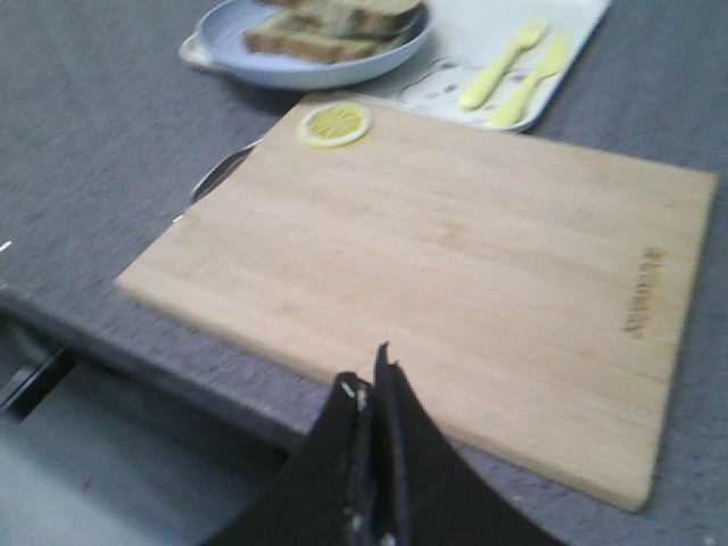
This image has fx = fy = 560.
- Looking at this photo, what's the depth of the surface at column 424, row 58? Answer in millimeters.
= 553
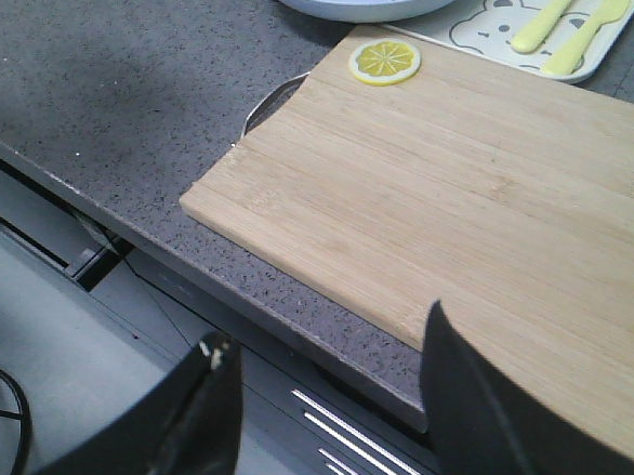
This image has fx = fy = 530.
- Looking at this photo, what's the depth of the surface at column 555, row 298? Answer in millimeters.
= 302
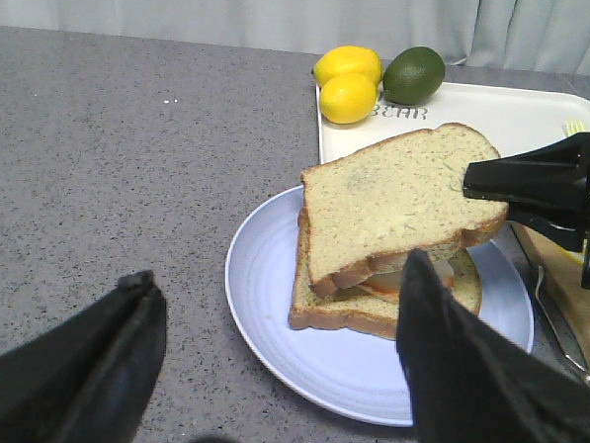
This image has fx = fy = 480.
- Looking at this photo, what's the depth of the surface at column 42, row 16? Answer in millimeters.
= 686
